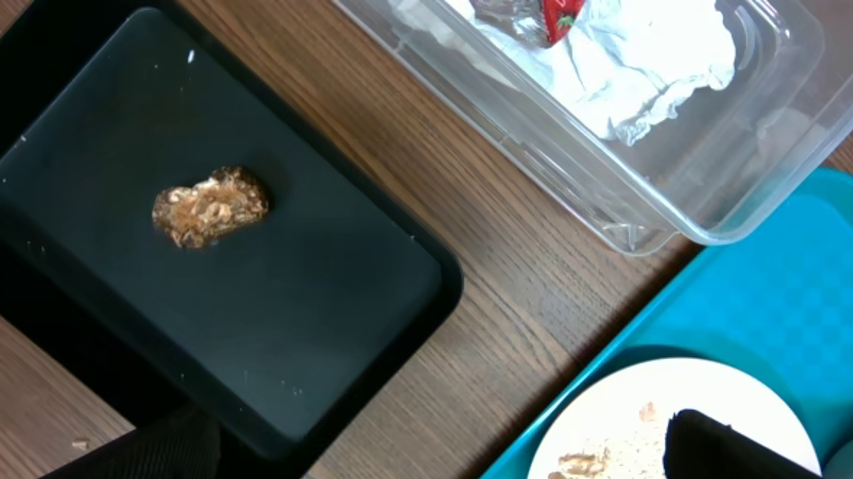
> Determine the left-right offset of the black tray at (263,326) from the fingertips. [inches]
left: 4.5 inches
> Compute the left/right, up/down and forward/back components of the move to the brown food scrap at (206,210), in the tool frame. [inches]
left: 5.5 inches, then down: 0.8 inches, then forward: 7.3 inches
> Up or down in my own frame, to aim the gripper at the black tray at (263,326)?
down
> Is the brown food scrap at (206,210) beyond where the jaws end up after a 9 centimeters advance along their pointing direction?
yes
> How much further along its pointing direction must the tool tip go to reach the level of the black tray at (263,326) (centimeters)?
17.7 centimeters
